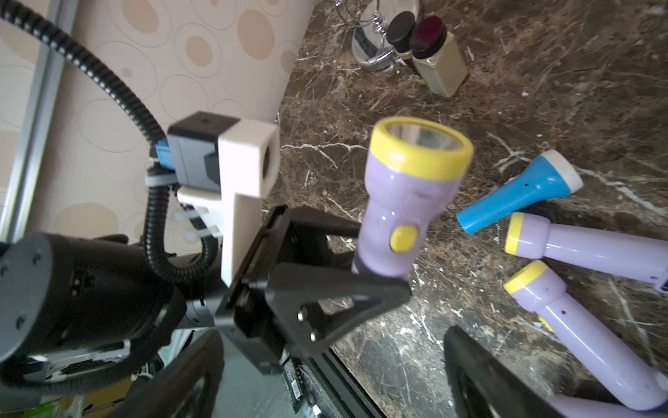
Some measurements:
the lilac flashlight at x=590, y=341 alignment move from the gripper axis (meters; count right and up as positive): +0.230, -0.106
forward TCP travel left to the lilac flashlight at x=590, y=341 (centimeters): 7.7
